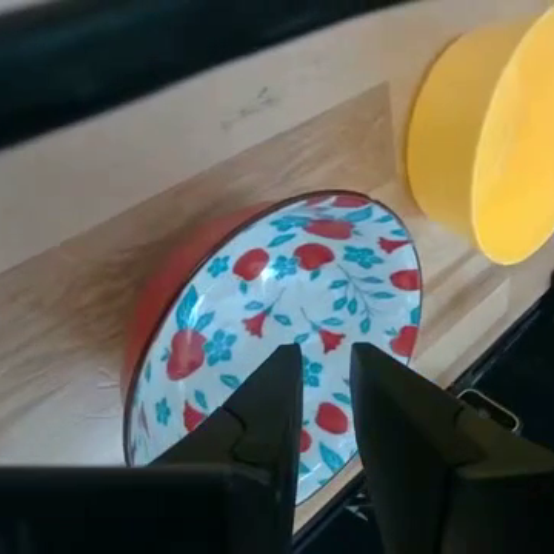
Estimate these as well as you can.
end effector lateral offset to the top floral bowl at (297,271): Left by 0.5 cm
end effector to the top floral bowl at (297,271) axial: 9.2 cm
